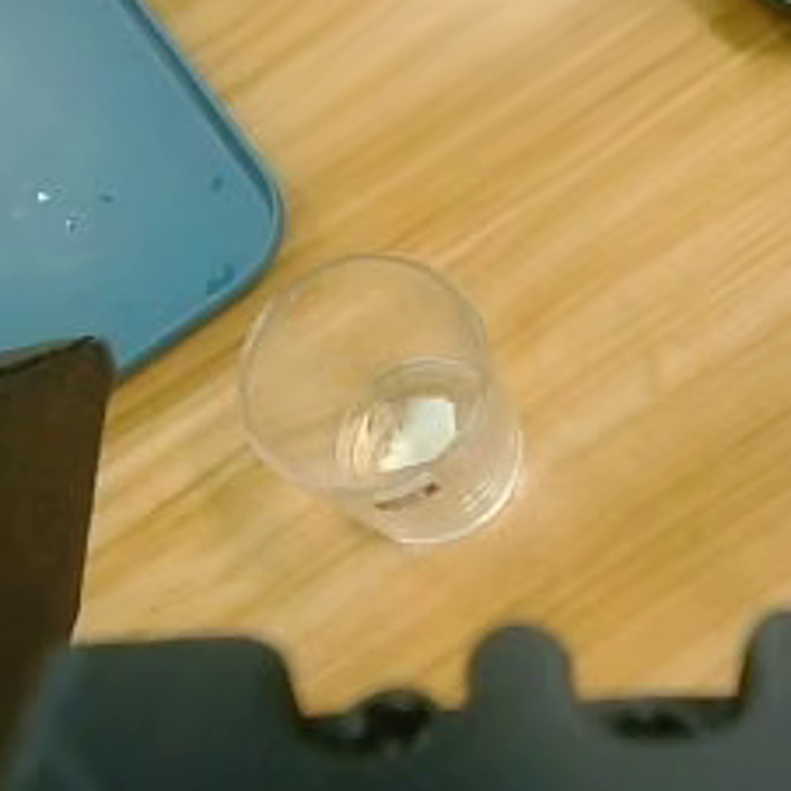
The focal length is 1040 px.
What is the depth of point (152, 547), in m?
0.367
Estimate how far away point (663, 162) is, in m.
0.382
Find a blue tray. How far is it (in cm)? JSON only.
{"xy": [1, 162], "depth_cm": 42.8}
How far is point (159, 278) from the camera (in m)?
0.399
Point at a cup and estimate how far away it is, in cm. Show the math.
Location: (372, 397)
Edges: (306, 484), (474, 316)
Size in pixels = √((474 − 306)² + (484 − 316)²) = 238 px
Physical size ≈ 8.2 cm
Distance = focal length × physical size ÷ size in pixels = 1040 × 8.2 ÷ 238 = 35.8 cm
